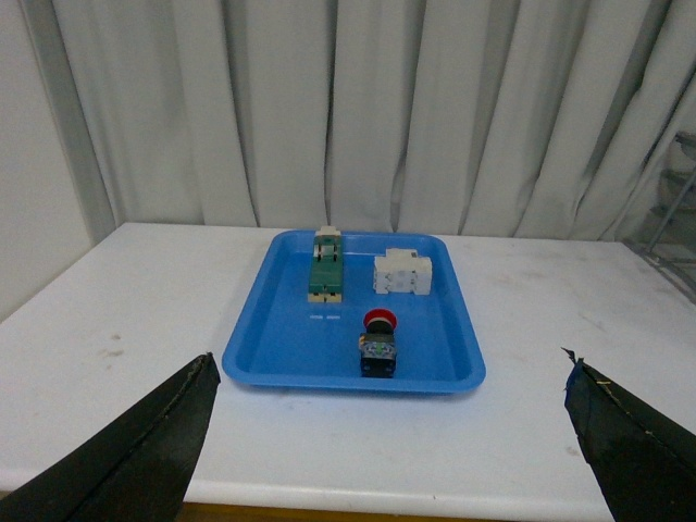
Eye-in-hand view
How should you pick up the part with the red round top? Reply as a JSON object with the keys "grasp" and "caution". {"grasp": "close the fingers gently on the sides of the dark body", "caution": "avoid pressing down on the red top"}
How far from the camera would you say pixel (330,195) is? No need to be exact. 28 in
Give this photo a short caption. Electrical parts in a blue tray
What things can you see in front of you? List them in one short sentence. I can see a blue tray on a white table holding a green and cream part, a white block-shaped part and a red-topped black part, with a pale curtain behind and my two dark gripper fingers in front.
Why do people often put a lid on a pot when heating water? A lid keeps heat and steam in, so the water boils sooner and uses less energy.
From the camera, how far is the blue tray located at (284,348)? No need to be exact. 19 in
